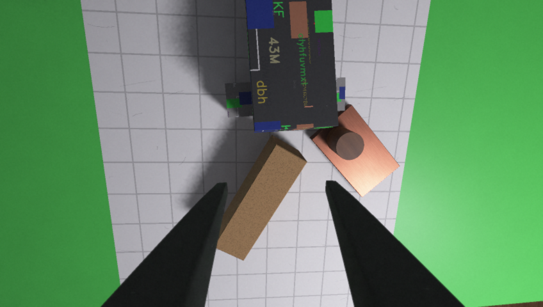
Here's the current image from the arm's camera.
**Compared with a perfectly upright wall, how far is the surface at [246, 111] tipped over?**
roughly 90 deg

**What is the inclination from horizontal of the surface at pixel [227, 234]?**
roughly 0 deg

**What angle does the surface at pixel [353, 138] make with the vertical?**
roughly 90 deg

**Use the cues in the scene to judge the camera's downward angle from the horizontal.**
roughly 74 deg

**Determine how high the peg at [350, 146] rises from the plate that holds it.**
roughly 35 millimetres

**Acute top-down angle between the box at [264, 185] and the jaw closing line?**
roughly 58 deg

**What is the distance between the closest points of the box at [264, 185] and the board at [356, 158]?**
roughly 19 millimetres

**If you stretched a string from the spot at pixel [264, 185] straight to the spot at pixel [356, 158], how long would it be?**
roughly 119 millimetres

